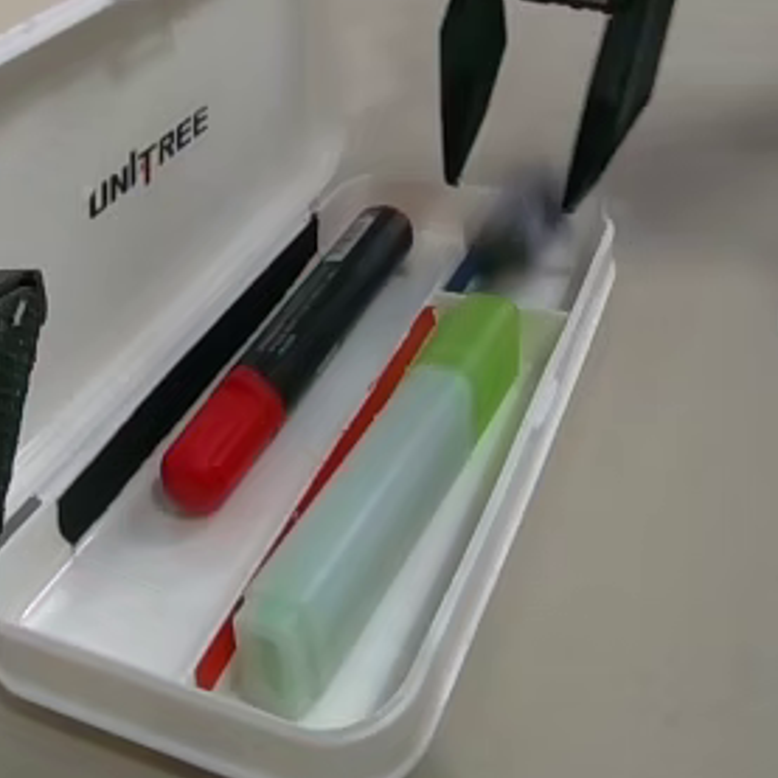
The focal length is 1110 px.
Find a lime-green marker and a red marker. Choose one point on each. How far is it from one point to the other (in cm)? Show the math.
Lime-green marker: pixel (397, 478), depth ~ 22.2 cm
Red marker: pixel (290, 358), depth ~ 26.7 cm
Difference in the image plane ~ 3.0 cm
Depth difference = 26.7 - 22.2 = 4.5 cm
Straight-line distance = sqrt(difference in the image plane**2 + depth difference**2) = sqrt(3.0**2 + 4.5**2) = 5.4 cm
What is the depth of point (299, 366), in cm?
26.7
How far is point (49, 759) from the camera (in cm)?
19.3
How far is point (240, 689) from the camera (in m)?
0.197
